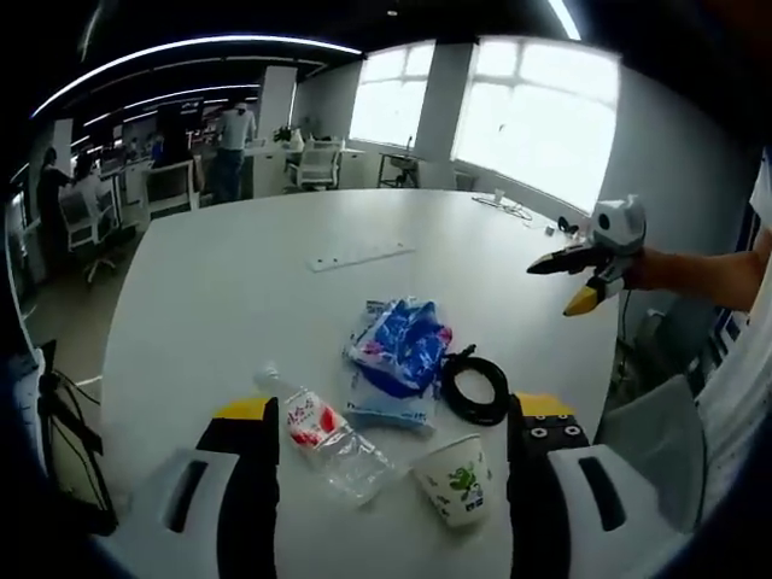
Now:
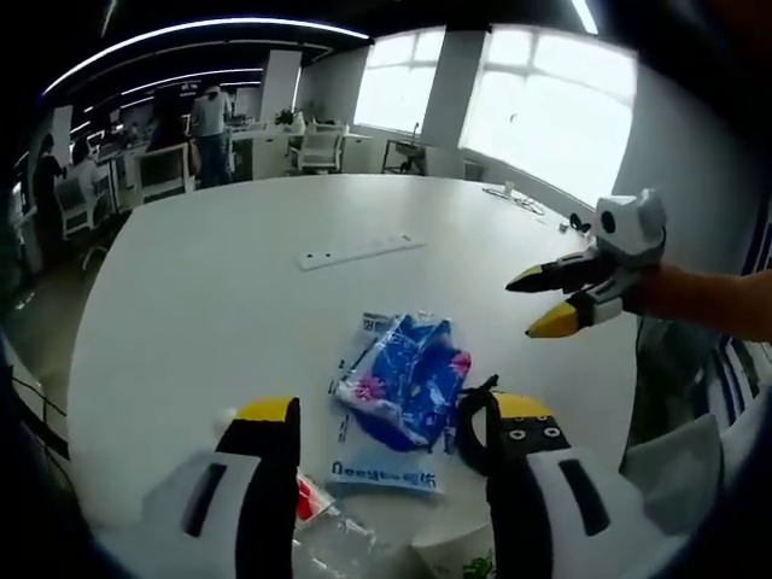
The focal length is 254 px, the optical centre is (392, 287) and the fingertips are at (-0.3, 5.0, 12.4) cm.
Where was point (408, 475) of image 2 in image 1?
[404, 414]
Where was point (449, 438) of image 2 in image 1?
[436, 388]
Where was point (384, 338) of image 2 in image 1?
[383, 317]
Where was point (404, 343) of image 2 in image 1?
[399, 319]
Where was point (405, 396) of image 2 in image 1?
[400, 356]
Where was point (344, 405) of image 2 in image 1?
[355, 364]
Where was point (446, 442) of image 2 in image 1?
[434, 391]
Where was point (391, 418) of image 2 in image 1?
[390, 368]
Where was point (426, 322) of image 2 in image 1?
[416, 304]
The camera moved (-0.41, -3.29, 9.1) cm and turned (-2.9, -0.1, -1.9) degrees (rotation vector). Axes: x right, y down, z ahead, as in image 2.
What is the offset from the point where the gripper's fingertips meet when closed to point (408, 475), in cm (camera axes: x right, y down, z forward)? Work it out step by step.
In image 1: (404, 414)
Lens distortion: too large to triangulate
Depth by eye ≈ 17.4 cm
Right of the camera ≈ 1.3 cm
Down from the camera ≈ 16.2 cm
Offset = (right, down, depth) − fingertips = (1.3, 16.2, 17.4) − (-0.3, 5.0, 12.4) = (1.6, 11.2, 5.0) cm
Between the fingers? no
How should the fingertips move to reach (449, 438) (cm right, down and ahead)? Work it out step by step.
In image 1: (436, 388)
Lens distortion: too large to triangulate
Depth by eye ≈ 21.0 cm
Right of the camera ≈ 5.5 cm
Down from the camera ≈ 14.6 cm
Offset = (right, down, depth) − fingertips = (5.5, 14.6, 21.0) − (-0.3, 5.0, 12.4) = (5.8, 9.6, 8.6) cm
Between the fingers? no
